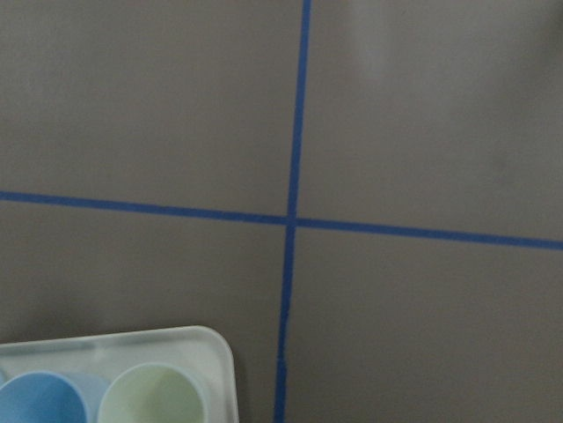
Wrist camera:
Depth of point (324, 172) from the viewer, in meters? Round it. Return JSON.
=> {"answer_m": 0.39}
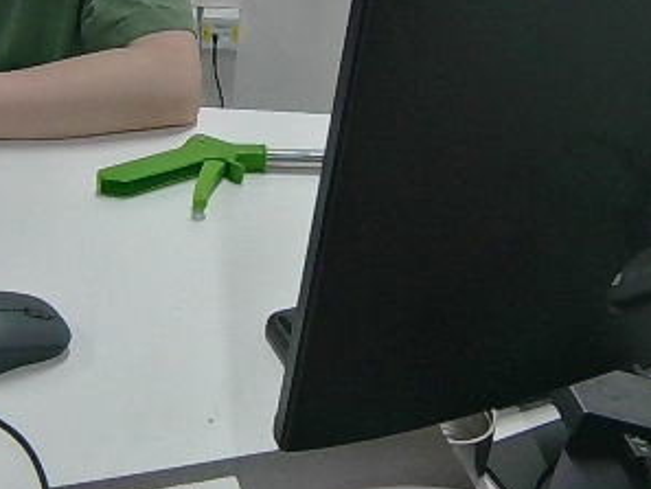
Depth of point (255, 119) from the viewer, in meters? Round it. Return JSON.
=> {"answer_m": 1.06}
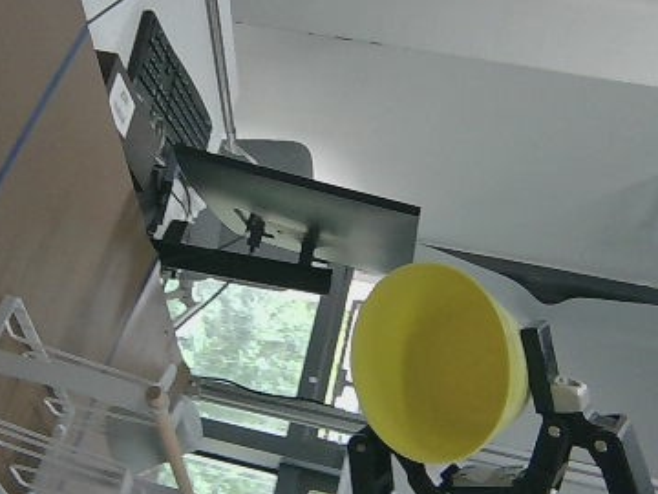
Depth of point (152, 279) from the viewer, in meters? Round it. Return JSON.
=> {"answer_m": 1.02}
